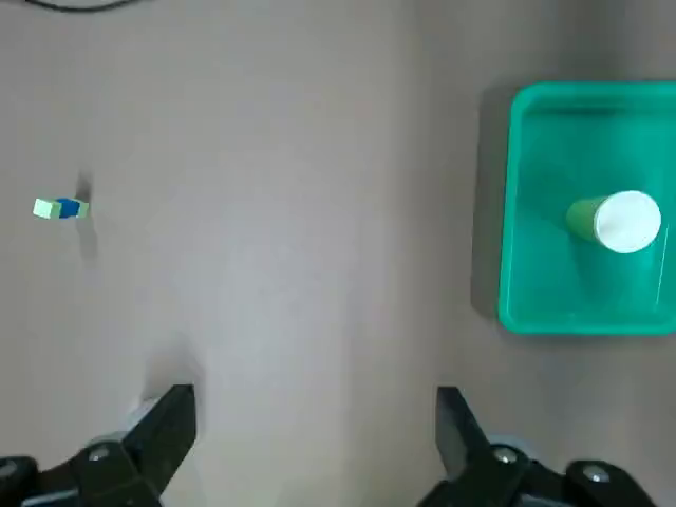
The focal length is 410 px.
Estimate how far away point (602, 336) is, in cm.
57.0
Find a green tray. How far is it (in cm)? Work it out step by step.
Pixel: (585, 139)
Edge pixels: (587, 82), (587, 333)
Size in the image = 333 - 82 = 251 px
Real size ~ 31.5 cm
Depth = focal length * real size / size in the image = 410 * 31.5 / 251 = 51.5 cm
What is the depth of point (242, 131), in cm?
54.7
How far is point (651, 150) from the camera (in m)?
0.523
